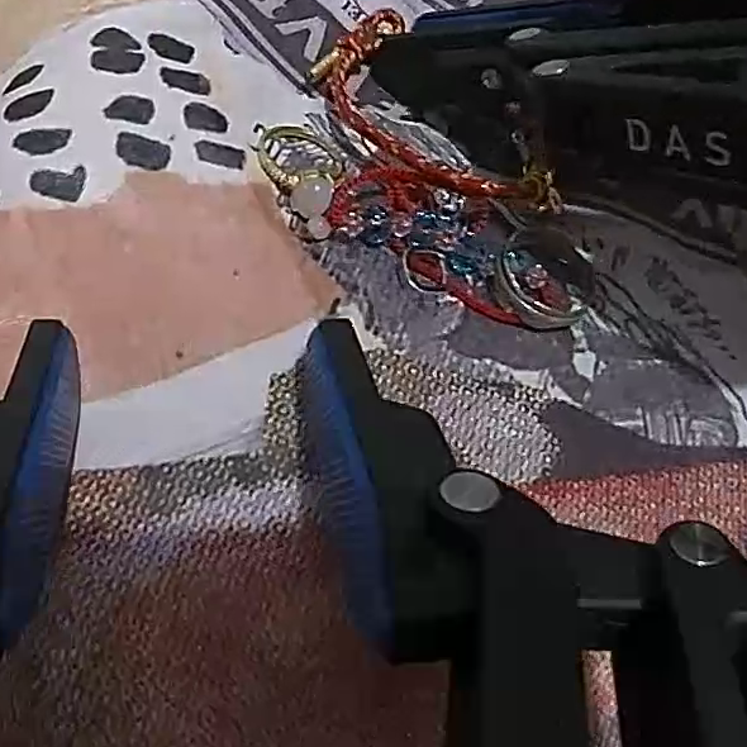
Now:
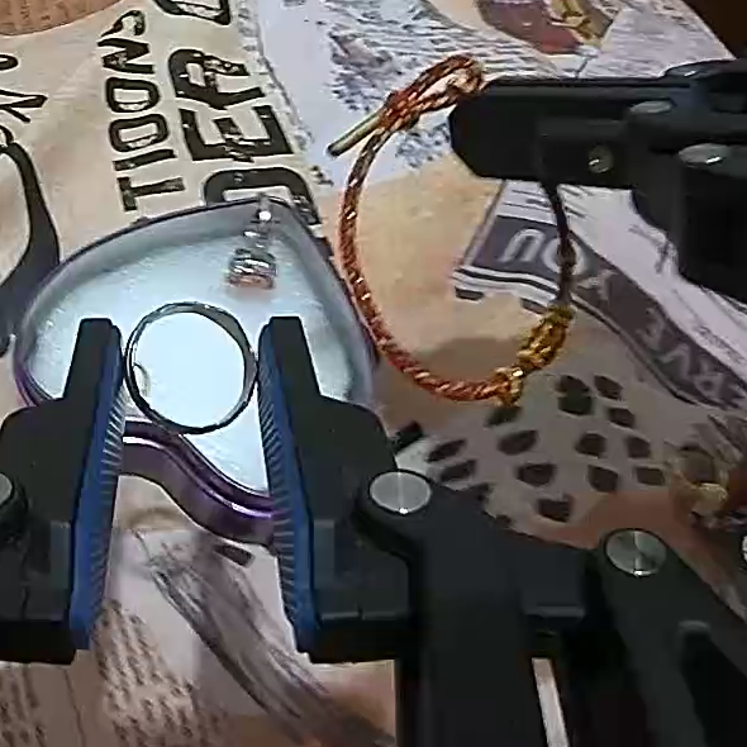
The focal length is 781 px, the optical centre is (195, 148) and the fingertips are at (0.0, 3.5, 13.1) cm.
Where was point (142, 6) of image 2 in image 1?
out of view
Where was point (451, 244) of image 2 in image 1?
out of view
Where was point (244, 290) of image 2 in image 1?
out of view
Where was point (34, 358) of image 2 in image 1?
out of view
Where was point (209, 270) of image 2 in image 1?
out of view
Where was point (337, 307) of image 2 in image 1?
out of view
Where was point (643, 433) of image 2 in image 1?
[219, 104]
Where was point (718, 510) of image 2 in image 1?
[332, 211]
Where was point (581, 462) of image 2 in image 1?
[111, 129]
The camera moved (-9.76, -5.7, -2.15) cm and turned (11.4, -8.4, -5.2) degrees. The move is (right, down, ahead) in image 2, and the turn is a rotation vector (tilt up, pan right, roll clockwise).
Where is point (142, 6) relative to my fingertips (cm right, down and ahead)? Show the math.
Match in image 1: out of view, so can't triangulate
Depth ≈ 33.1 cm
Right of the camera = (x - centre x) × depth / focal length = (142 - 195) × 33.1 / 781 = -2.2 cm
Down from the camera = (y - centre y) × depth / focal length = (6 - 148) × 33.1 / 781 = -6.0 cm
From the fingertips = (right, down, depth) - fingertips = (-2.2, -6.0, 33.1) - (0.0, 3.5, 13.1) = (-2.2, -9.5, 20.0) cm
Between the fingers? no
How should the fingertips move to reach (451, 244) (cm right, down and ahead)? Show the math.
Match in image 1: out of view, so can't triangulate
Depth ≈ 26.1 cm
Right of the camera ≈ 8.9 cm
Down from the camera ≈ 3.4 cm
From the fingertips = (right, down, depth) - fingertips = (8.9, 3.4, 26.1) - (0.0, 3.5, 13.1) = (8.9, -0.1, 13.0) cm
Between the fingers? no
